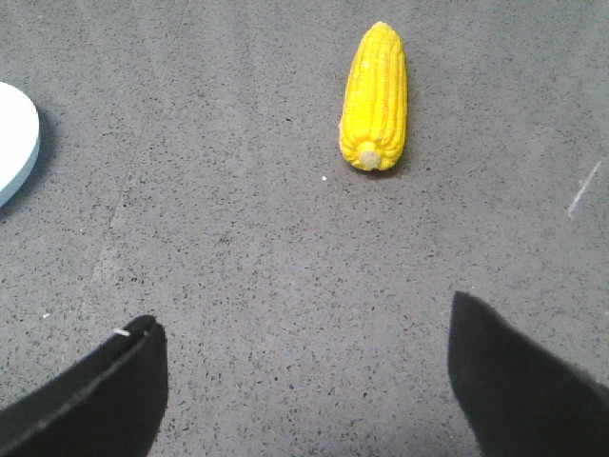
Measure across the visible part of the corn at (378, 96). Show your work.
Actual size ≈ 4.8 cm
Edge pixels: (346, 95), (406, 97)
Size in the image = √((406 - 346)² + (97 - 95)²) = 60 px
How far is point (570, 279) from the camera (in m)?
0.311
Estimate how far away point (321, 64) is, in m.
0.458
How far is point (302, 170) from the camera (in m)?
0.372
